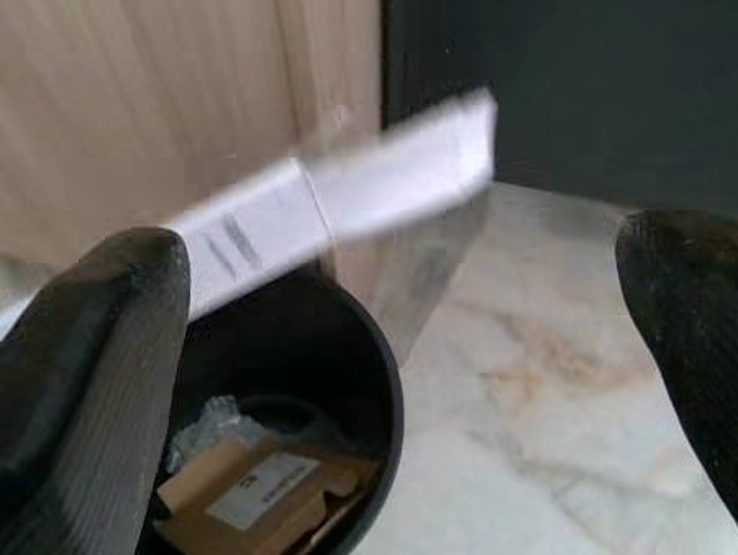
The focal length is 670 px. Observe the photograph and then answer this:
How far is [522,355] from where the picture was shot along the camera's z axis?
2.757ft

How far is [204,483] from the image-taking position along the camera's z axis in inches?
27.32

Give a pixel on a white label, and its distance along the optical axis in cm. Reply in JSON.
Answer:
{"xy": [256, 488], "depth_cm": 63.7}

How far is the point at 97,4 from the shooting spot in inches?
15.77

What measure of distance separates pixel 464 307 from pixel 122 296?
32.08 inches

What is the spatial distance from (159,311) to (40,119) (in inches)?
20.83

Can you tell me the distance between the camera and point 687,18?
18.66 inches

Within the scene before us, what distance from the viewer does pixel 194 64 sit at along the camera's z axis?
1.396ft

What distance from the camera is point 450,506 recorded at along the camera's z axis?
75.5 cm

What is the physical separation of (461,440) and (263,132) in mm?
472

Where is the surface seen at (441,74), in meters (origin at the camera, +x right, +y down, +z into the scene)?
(0.064, -0.178, 0.579)

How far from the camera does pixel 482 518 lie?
74.9 centimetres

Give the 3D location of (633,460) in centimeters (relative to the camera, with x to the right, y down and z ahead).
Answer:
(29.7, 20.5, 77.6)

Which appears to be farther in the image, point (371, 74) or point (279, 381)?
point (279, 381)

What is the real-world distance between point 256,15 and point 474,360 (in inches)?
22.19

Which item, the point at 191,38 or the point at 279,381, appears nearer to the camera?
the point at 191,38

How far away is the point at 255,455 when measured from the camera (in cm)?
71.4

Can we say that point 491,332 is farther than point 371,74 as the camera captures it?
Yes
